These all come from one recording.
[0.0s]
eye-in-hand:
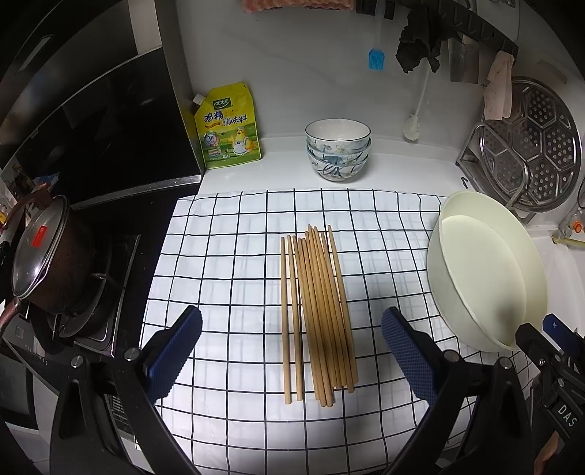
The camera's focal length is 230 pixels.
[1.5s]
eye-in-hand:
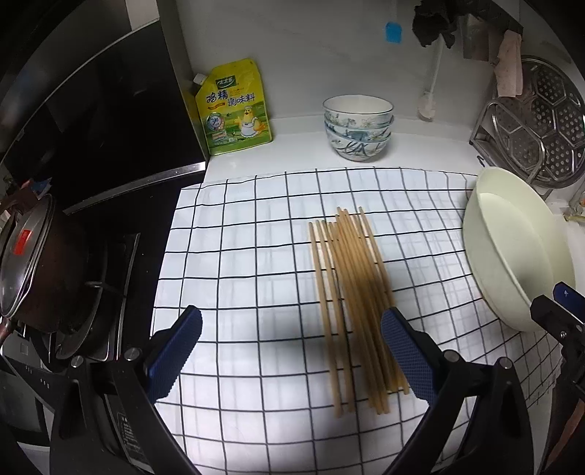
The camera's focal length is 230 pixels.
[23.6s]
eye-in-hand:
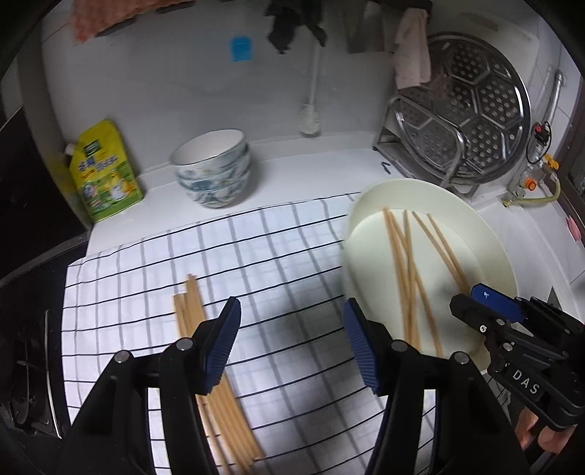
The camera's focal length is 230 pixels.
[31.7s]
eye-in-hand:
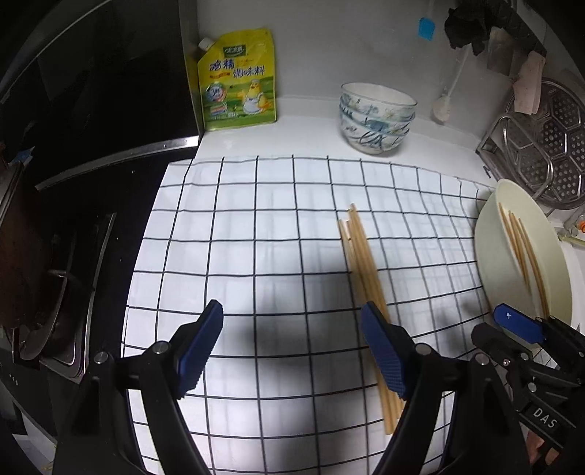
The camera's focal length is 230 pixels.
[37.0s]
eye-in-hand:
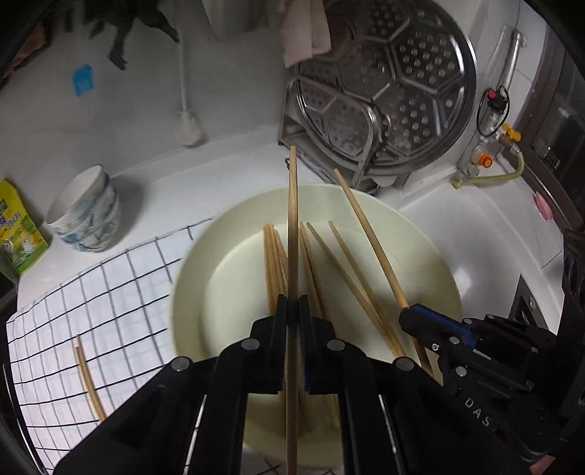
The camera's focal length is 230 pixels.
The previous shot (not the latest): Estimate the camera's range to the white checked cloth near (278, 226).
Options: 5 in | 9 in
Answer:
9 in
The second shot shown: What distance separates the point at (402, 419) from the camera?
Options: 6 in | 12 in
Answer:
6 in
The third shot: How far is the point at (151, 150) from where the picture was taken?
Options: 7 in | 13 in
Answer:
13 in
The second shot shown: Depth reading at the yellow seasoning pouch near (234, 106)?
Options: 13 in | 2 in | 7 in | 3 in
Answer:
13 in
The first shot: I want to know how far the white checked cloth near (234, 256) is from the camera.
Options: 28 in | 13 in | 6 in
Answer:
13 in
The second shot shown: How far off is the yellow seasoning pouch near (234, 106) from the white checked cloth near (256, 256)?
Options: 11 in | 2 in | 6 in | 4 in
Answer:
11 in
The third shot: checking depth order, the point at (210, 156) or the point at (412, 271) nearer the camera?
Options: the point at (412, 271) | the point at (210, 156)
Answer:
the point at (412, 271)
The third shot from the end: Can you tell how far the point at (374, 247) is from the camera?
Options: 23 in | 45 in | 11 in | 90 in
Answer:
11 in
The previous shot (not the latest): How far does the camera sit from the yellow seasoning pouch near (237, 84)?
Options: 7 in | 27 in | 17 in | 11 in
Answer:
11 in
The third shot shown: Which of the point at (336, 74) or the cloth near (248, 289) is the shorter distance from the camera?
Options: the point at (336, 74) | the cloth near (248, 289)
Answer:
the cloth near (248, 289)
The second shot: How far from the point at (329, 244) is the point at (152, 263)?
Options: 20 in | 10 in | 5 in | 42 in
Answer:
10 in
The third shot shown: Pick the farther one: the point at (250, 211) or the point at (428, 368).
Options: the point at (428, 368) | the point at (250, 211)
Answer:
the point at (250, 211)
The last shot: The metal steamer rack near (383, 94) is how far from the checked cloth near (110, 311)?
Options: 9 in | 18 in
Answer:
18 in
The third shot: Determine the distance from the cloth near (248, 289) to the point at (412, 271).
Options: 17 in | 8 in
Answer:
8 in
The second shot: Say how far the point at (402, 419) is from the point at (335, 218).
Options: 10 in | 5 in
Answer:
10 in
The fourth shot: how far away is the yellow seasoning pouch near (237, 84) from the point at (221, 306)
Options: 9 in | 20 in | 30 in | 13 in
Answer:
13 in
